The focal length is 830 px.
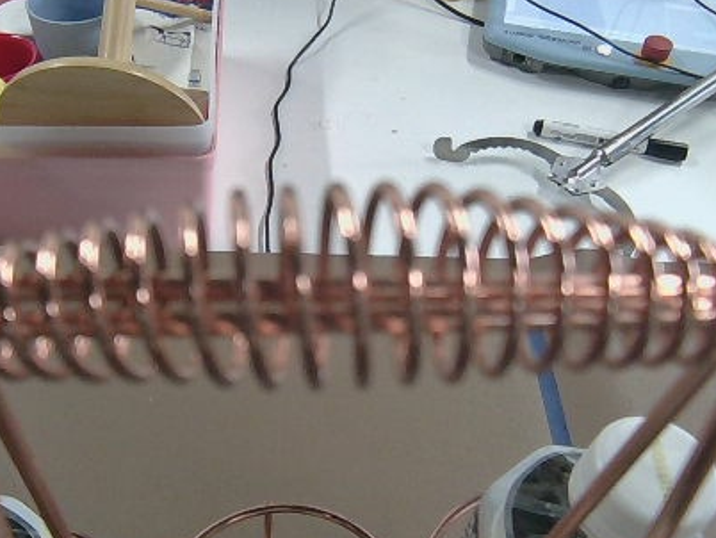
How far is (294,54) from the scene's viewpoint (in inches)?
35.44

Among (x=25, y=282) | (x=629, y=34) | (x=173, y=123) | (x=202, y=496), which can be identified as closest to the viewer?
(x=25, y=282)

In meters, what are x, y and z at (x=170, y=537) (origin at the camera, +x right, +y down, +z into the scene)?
(-0.092, 0.131, 0.395)

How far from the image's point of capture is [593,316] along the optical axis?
100 millimetres

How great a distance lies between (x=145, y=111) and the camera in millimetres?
578

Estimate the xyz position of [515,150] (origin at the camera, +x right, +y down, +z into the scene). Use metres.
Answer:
(0.150, -0.113, 0.808)

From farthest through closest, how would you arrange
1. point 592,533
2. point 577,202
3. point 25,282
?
1. point 577,202
2. point 592,533
3. point 25,282

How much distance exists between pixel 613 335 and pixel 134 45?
65.6 cm

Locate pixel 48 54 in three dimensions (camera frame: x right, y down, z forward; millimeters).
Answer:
(-257, -179, 683)

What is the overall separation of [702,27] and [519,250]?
94.0cm

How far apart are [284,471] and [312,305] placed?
34.7cm

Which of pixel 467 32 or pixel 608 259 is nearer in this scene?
pixel 608 259

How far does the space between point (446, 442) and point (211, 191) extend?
28.5cm

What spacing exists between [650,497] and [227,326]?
0.130m

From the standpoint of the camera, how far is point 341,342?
491 millimetres

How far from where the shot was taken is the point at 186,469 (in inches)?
16.62

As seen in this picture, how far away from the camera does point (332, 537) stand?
1.324ft

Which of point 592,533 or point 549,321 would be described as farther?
point 592,533

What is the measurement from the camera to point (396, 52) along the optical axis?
0.914 meters

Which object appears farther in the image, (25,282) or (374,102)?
(374,102)

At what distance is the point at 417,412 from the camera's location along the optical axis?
46.0cm

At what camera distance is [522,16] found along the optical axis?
0.925m

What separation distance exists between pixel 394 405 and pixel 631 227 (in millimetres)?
367
